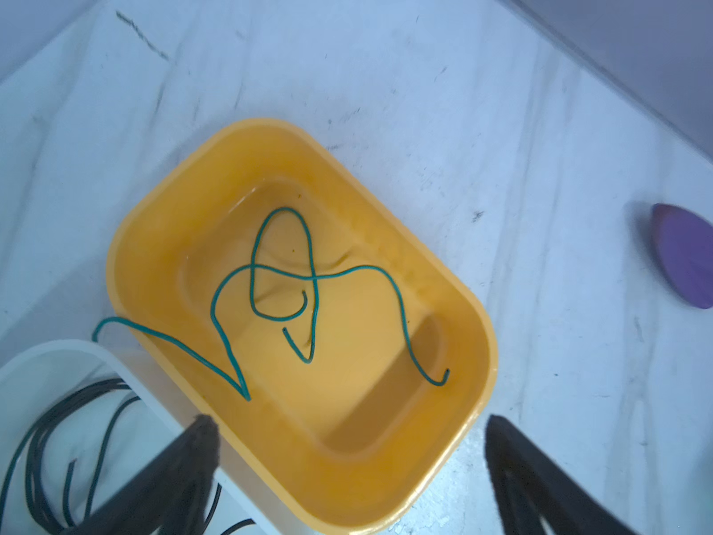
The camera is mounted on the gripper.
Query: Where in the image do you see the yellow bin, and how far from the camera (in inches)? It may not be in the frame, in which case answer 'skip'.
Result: (153, 250), 8.5 inches
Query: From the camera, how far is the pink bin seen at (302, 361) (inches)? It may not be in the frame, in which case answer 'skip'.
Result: skip
